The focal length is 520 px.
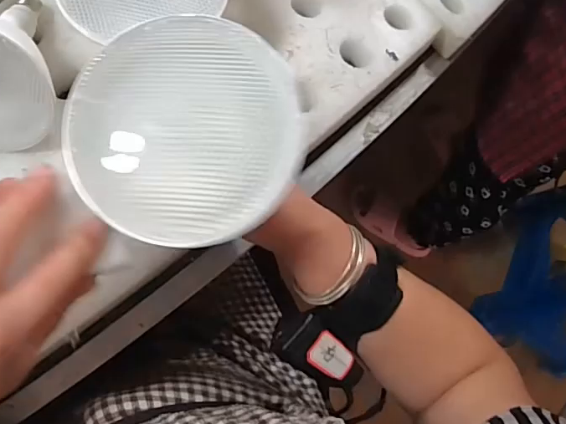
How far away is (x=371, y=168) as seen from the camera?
1.304 meters

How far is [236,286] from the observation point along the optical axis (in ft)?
1.963

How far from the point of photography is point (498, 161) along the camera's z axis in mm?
730

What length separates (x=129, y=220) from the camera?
23.9 cm

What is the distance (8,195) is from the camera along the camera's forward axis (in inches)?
8.68

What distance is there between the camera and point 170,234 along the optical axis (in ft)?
0.781

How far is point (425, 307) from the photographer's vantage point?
34.8cm

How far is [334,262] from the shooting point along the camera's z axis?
33.4cm
